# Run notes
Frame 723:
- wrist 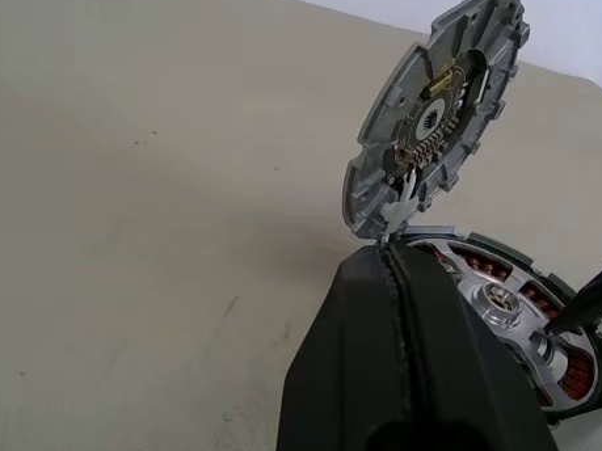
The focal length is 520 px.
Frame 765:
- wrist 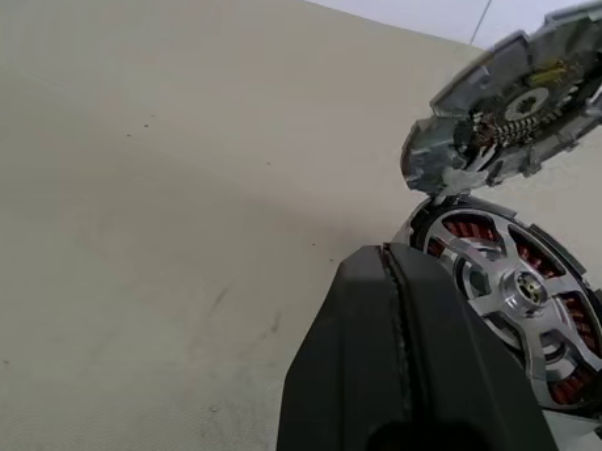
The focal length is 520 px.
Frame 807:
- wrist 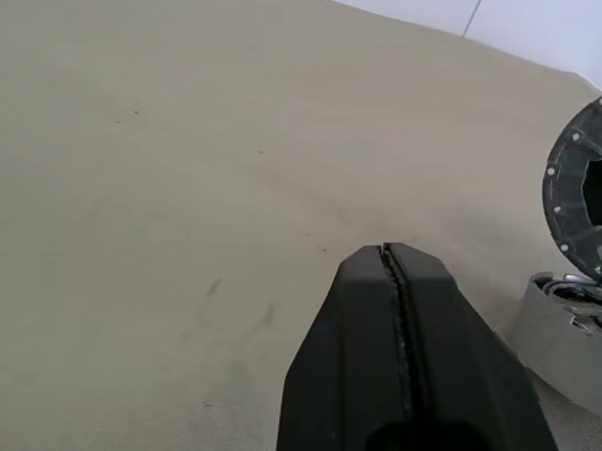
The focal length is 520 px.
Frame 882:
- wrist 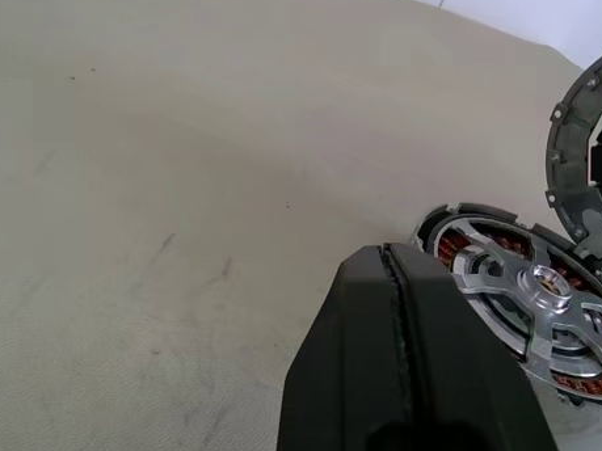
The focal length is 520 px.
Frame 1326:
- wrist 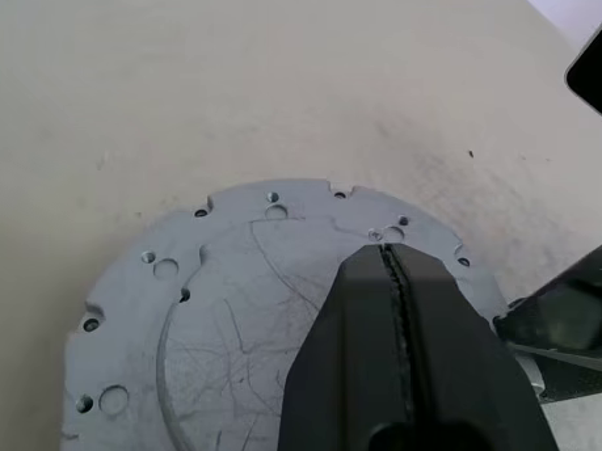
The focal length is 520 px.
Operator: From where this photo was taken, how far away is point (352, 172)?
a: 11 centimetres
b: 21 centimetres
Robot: b
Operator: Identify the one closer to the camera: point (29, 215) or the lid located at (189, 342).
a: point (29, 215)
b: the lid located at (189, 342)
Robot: b
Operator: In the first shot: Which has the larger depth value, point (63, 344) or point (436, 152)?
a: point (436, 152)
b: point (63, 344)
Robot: a
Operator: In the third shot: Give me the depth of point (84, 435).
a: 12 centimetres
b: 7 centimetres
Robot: a
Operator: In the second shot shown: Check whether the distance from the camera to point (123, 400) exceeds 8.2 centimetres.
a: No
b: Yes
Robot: b
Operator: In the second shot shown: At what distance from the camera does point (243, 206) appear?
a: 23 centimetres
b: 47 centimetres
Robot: a
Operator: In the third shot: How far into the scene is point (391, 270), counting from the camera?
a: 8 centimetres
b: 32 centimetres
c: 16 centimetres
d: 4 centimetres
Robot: a
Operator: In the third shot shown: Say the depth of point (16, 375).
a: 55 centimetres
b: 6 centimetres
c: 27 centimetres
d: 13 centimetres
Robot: d
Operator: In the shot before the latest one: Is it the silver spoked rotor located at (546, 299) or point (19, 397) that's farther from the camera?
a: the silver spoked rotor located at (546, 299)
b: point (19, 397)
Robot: a
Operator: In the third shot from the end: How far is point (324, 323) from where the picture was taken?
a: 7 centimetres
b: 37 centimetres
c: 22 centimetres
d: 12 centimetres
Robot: a
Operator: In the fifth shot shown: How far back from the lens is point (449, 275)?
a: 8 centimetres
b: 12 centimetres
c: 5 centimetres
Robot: a
